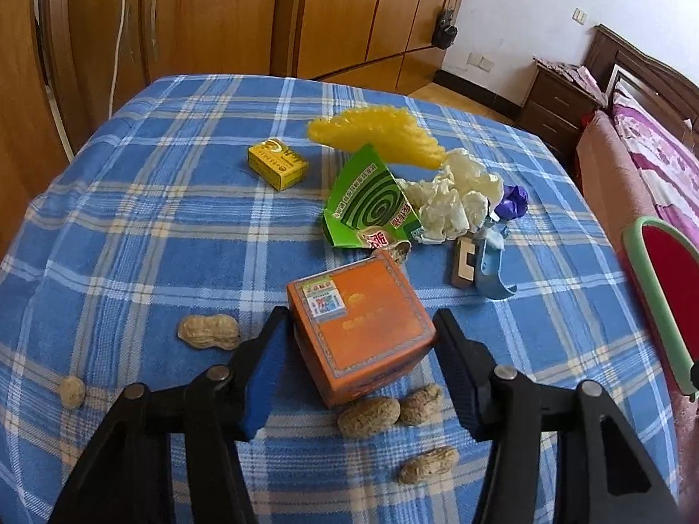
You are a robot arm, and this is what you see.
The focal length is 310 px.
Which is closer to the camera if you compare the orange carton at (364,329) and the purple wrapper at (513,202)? orange carton
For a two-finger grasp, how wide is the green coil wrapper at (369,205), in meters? 0.056
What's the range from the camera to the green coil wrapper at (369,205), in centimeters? 19.7
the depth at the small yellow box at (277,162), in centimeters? 20.6
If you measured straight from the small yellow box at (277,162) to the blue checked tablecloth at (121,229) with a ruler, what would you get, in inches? 4.8
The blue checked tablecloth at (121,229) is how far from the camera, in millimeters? 158
